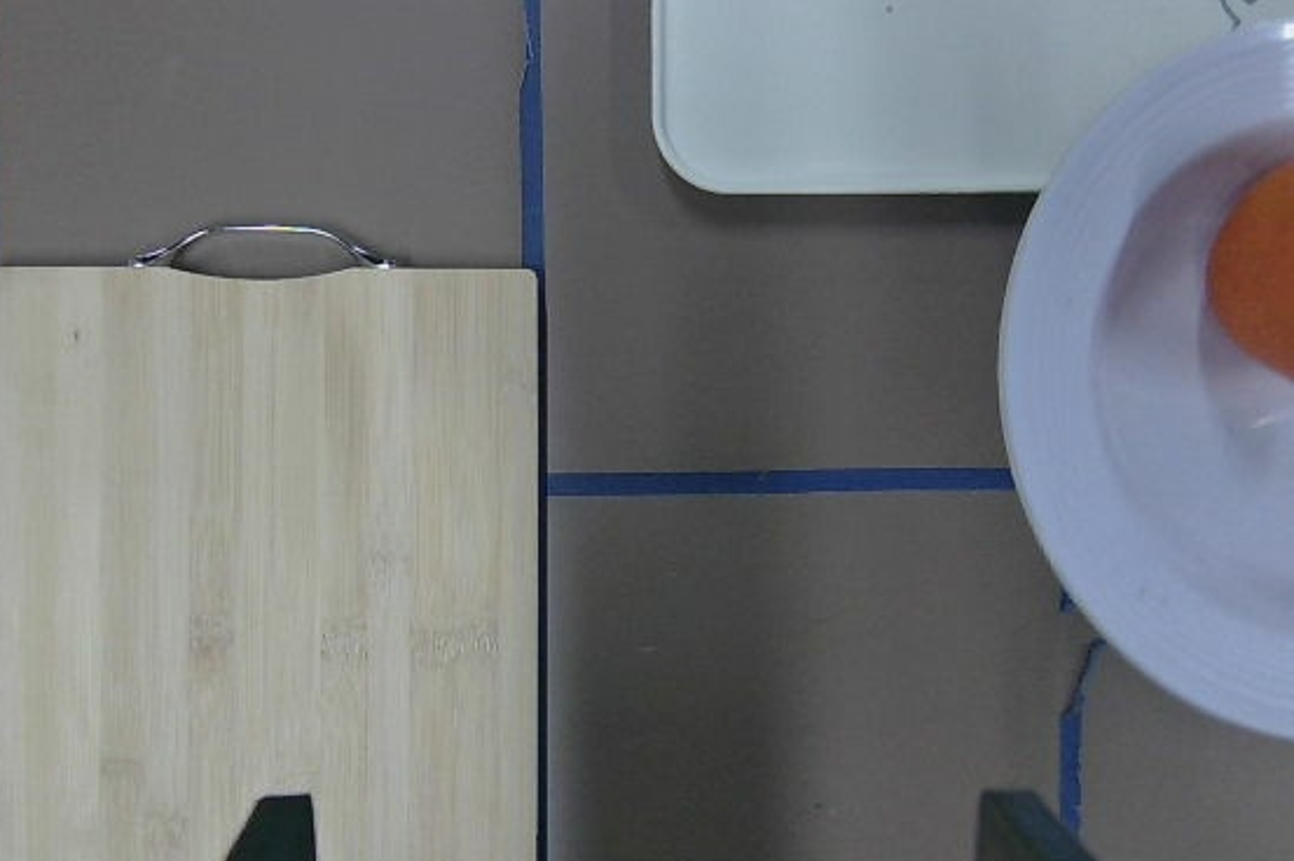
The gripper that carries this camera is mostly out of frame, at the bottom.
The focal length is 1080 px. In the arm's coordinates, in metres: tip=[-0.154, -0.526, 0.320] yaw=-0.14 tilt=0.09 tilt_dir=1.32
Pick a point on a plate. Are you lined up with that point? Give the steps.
Plate: at (1145, 429)
Going straight down, the gripper lands at: (572, 552)
Error right in the image ≈ 0.217 m
Error up in the image ≈ 0.054 m
Image right, in the arm's axes = (cos(yaw), sin(yaw)) = (cos(-0.14), sin(-0.14)) = (0.990, -0.140)
Image up, in the arm's axes = (-sin(yaw), cos(yaw)) = (0.140, 0.990)
Move = error right × image right + error up × image up = 0.217 × (0.990, -0.140) + 0.054 × (0.140, 0.990) = (0.222, 0.023) m
Goal = tip + move = (-0.154, -0.526) + (0.222, 0.023) = (0.068, -0.503) m
Length of the move = √(0.222² + 0.023²) = 0.223 m
Lined up (within 0.02 m)? 0.223 ≥ 0.02, so no
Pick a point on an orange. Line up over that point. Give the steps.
Orange: at (1250, 274)
Going straight down, the gripper lands at: (572, 552)
Error right in the image ≈ 0.235 m
Error up in the image ≈ 0.109 m
Image right, in the arm's axes = (cos(yaw), sin(yaw)) = (cos(-0.14), sin(-0.14)) = (0.990, -0.140)
Image up, in the arm's axes = (-sin(yaw), cos(yaw)) = (0.140, 0.990)
Move = error right × image right + error up × image up = 0.235 × (0.990, -0.140) + 0.109 × (0.140, 0.990) = (0.248, 0.075) m
Goal = tip + move = (-0.154, -0.526) + (0.248, 0.075) = (0.094, -0.451) m
Length of the move = √(0.248² + 0.075²) = 0.259 m
Lined up to begin with (within 0.02 m)? 0.259 ≥ 0.02, so no
